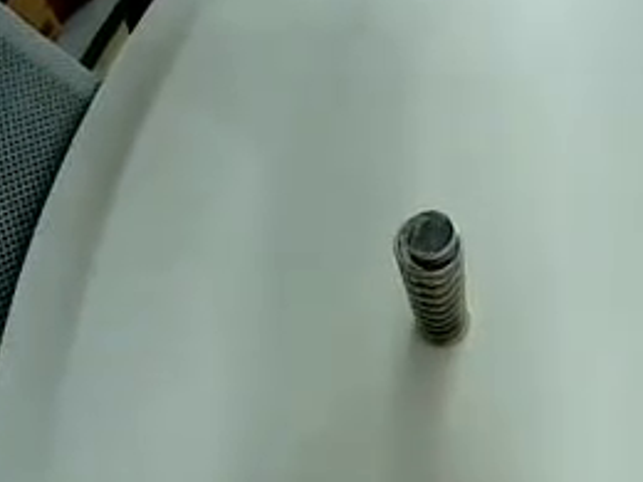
1. Which is more close to camera, the spot at (602, 112) or the spot at (438, 406)?
(A) the spot at (602, 112)
(B) the spot at (438, 406)
(B)
2. Guess how far the spot at (171, 233) is from the lens.
(A) 143 mm
(B) 207 mm
(B)
3. I'd like the distance from the camera to the spot at (604, 105).
(A) 87 mm
(B) 188 mm
(C) 875 mm
(D) 405 mm
(B)
